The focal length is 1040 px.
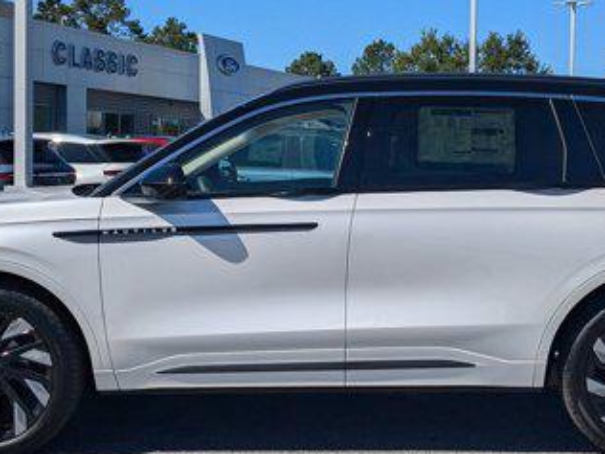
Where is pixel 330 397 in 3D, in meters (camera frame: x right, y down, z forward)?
(0.17, 1.02, 6.23)

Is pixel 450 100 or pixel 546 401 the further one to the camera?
pixel 546 401

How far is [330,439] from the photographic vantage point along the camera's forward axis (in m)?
5.35

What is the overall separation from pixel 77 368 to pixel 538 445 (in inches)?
91.5

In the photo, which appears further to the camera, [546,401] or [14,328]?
[546,401]

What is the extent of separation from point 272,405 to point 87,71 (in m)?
35.9

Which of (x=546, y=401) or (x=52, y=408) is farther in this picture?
(x=546, y=401)

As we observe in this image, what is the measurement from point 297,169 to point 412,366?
1085 mm

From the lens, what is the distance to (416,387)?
16.1ft

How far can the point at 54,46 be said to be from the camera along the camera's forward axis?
38.0 meters

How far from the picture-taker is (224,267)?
15.9 feet

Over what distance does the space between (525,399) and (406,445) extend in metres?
1.25

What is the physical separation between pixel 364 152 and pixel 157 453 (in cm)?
179

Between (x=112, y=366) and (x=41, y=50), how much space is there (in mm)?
34177

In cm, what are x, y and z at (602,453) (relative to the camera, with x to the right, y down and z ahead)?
(146, 110, 503)

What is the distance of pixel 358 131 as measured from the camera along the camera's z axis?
16.4ft

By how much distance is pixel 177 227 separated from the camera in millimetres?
4852

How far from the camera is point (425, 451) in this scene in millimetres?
5168

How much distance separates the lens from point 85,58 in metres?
40.0

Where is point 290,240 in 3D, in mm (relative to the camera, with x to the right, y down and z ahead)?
(-57, 62, 4832)

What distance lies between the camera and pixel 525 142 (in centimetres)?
501
